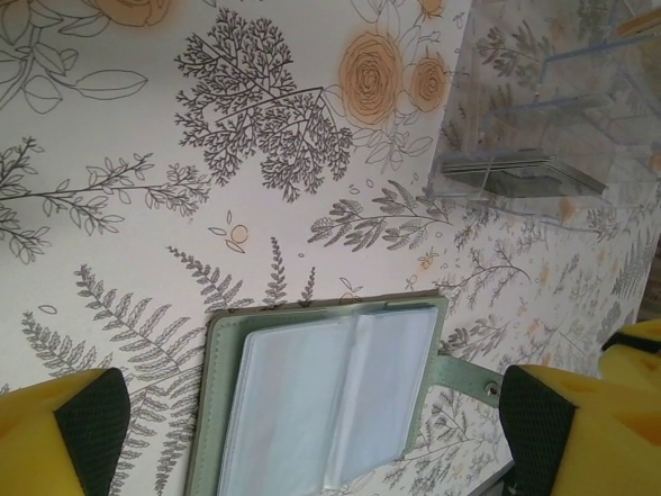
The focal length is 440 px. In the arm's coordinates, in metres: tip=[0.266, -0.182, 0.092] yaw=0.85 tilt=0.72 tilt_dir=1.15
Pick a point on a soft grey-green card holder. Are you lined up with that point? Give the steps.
Soft grey-green card holder: at (307, 425)
Going straight down, the gripper lands at: (165, 282)
Offset right in the picture: about 0.058 m
Offset up in the picture: about -0.085 m
Picture right, in the arm's axes = (cos(yaw), sin(yaw)) = (cos(0.85), sin(0.85)) = (0.660, 0.751)
Picture up, in the arm's axes = (-sin(yaw), cos(yaw)) = (-0.751, 0.660)
Move = offset right * picture right + offset up * picture up = 0.058 * (0.660, 0.751) + (-0.085) * (-0.751, 0.660) = (0.102, -0.013) m
New position = tip + move = (0.266, -0.182) + (0.102, -0.013) = (0.368, -0.195) m
Length of the move = sqrt(0.102^2 + (-0.013)^2) = 0.103 m
Lined up (within 0.02 m)? 0.103 >= 0.02, so no
